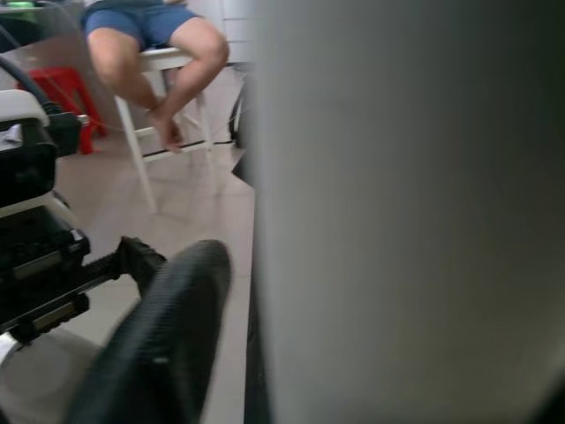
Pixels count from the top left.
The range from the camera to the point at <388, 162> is 4 cm.
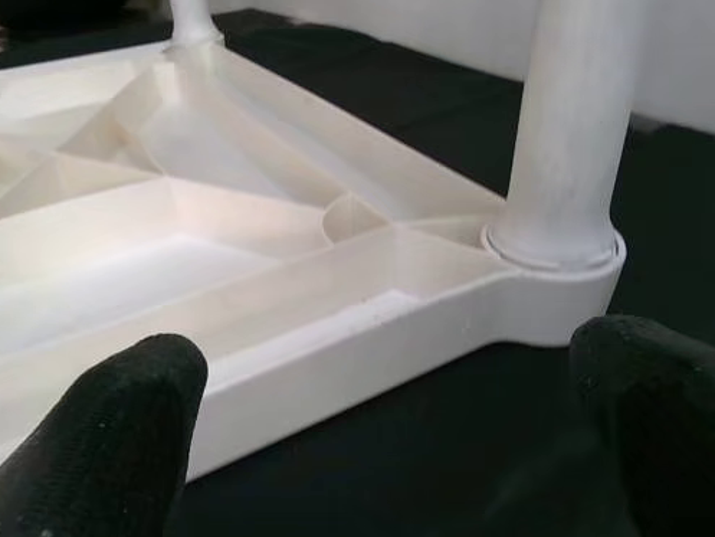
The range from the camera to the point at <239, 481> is 19 cm.
